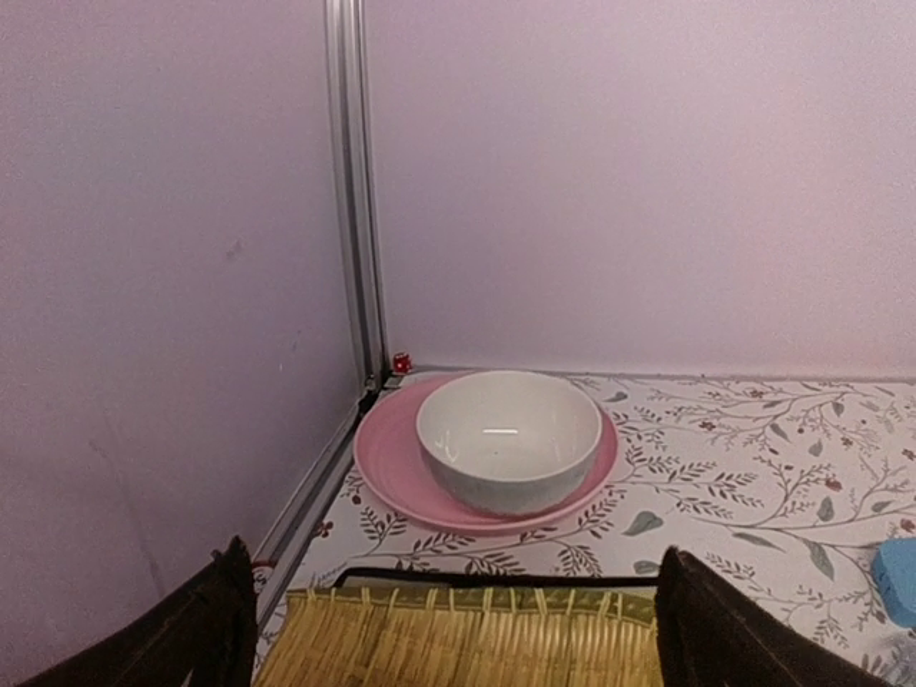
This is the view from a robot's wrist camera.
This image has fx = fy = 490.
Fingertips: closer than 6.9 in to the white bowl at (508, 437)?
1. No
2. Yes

1

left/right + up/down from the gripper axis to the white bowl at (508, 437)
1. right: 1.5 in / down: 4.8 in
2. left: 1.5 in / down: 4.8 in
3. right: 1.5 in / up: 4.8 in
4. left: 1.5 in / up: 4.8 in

1

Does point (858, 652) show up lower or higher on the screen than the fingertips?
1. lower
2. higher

1

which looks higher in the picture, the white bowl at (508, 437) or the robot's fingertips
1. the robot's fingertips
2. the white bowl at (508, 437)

2

